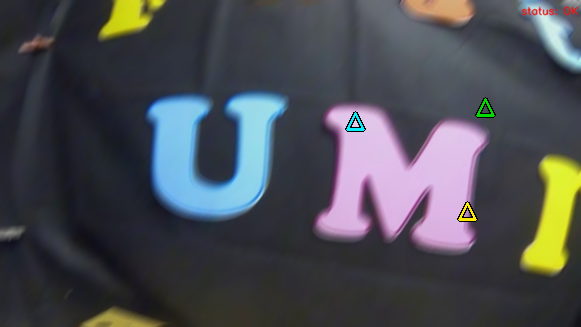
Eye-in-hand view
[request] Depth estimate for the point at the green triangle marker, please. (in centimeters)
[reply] Approx. 65.0 centimetres.
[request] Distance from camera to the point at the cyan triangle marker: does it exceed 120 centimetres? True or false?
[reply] False.
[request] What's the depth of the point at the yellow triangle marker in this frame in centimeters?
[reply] Approx. 63.4 centimetres.
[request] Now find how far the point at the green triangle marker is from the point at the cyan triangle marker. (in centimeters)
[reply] Approx. 31.2 centimetres.
